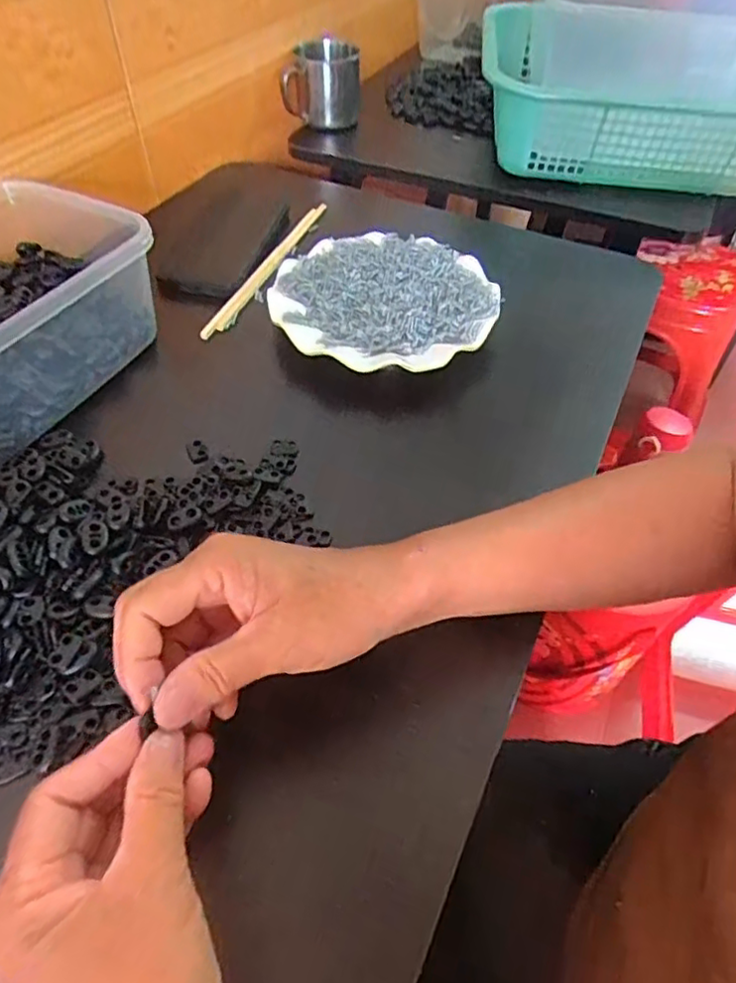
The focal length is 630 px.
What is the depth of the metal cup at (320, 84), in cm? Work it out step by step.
Edges: (326, 36), (326, 131)
Real span ~ 12.0 cm
Span in the image = 131 - 36 = 95 px
Depth = focal length * real span / span in the image = 630 * 12.0 / 95 = 79.6 cm
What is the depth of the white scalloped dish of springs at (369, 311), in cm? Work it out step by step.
Edges: (266, 302), (500, 302)
Real span ~ 19.5 cm
Span in the image = 500 - 266 = 234 px
Depth = focal length * real span / span in the image = 630 * 19.5 / 234 = 52.5 cm
